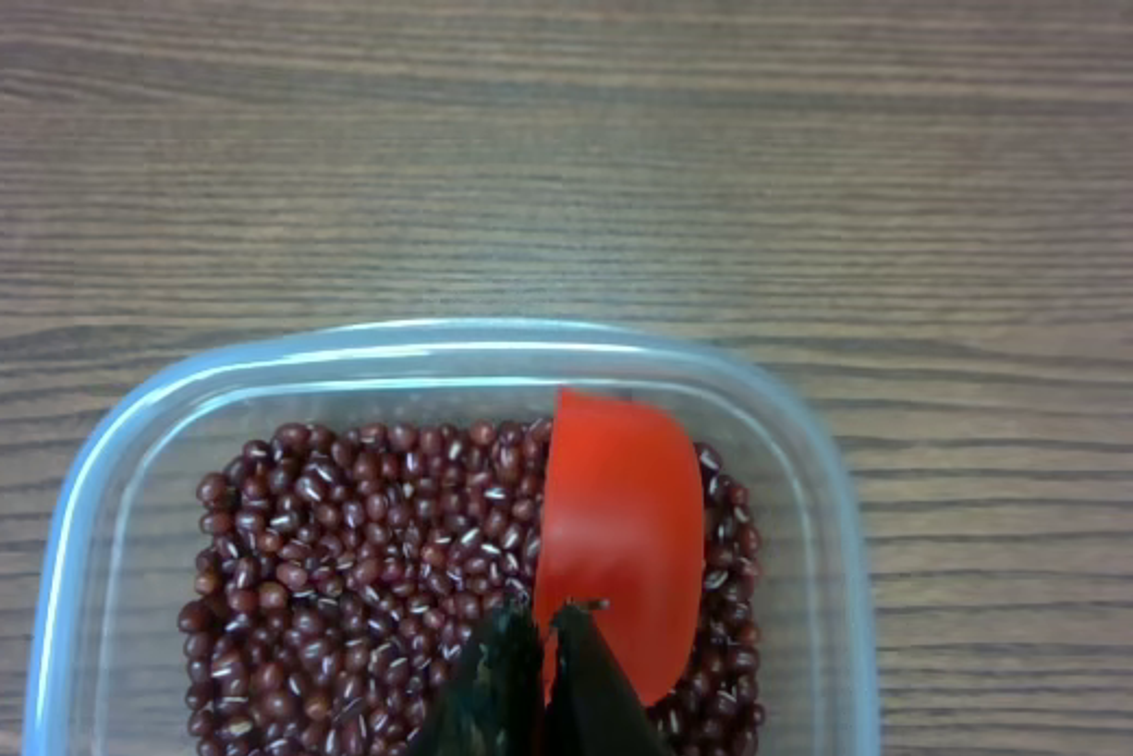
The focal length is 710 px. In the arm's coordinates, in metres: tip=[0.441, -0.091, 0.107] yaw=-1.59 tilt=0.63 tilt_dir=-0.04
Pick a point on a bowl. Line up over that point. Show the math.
Bowl: at (90, 711)
Going straight down, the gripper lands at: (552, 586)
Gap right in the image ~ -0.090 m
Gap up in the image ~ -0.020 m
Image right, in the arm's axes = (cos(yaw), sin(yaw)) = (cos(-1.59), sin(-1.59)) = (-0.019, -1.000)
Image up, in the arm's axes = (-sin(yaw), cos(yaw)) = (1.000, -0.019)
Move = gap right * image right + gap up * image up = -0.090 * (-0.019, -1.000) + (-0.020) * (1.000, -0.019) = (-0.018, 0.090) m
Target = tip + move = (0.441, -0.091) + (-0.018, 0.090) = (0.423, -0.001) m
Length of the move = sqrt((-0.018)**2 + 0.090**2) = 0.092 m
Lined up before the move (within 0.02 m)? 0.092 >= 0.02, so no
